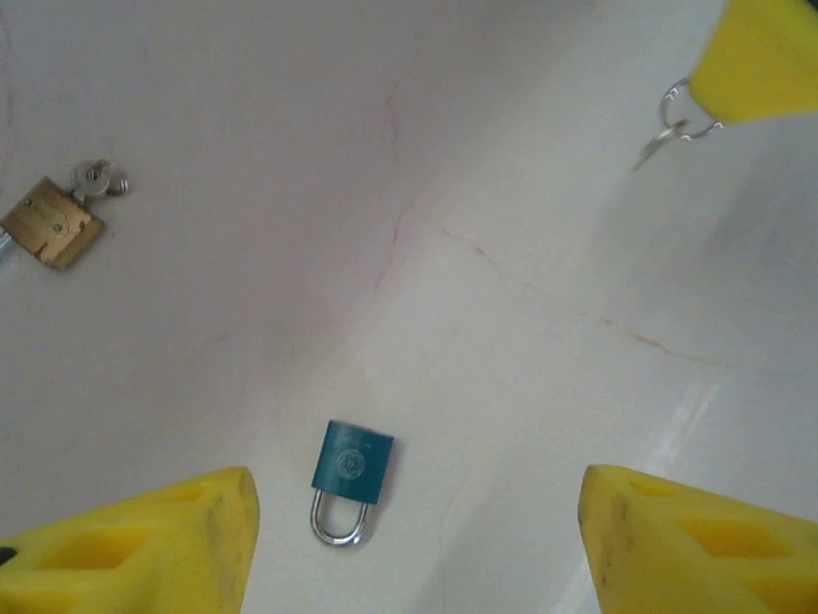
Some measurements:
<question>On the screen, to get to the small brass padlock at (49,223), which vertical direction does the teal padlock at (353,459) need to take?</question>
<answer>up</answer>
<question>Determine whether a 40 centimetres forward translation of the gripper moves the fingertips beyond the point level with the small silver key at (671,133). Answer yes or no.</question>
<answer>yes</answer>
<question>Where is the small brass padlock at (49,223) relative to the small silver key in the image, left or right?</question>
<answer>left</answer>
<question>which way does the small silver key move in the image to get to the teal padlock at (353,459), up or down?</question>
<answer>down</answer>
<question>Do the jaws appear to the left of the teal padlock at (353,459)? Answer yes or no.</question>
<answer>no</answer>
